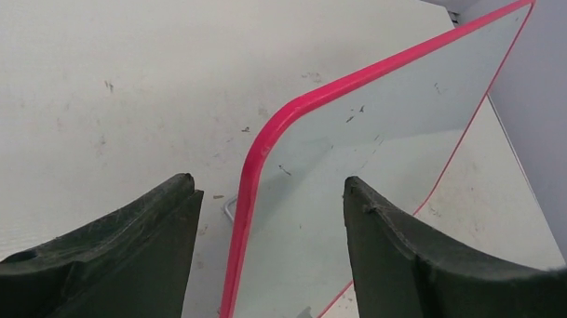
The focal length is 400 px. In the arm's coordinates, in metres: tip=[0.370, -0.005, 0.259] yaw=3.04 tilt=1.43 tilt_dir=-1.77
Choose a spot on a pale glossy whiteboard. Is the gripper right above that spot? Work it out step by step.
Pale glossy whiteboard: pixel (375, 127)
Spot straight below the gripper: (258, 188)
Error right in the image: about 0.078 m
Error up in the image: about 0.058 m
Image right, in the arm's axes = (cos(yaw), sin(yaw)) = (cos(3.04), sin(3.04)) = (-0.995, 0.101)
Image up, in the arm's axes = (-sin(yaw), cos(yaw)) = (-0.101, -0.995)
Move = error right * image right + error up * image up = 0.078 * (-0.995, 0.101) + 0.058 * (-0.101, -0.995) = (-0.083, -0.050) m
Goal = tip + move = (0.370, -0.005) + (-0.083, -0.050) = (0.287, -0.055) m
Length of the move = sqrt((-0.083)^2 + (-0.050)^2) = 0.097 m
Lined up (within 0.02 m)? 0.097 >= 0.02, so no
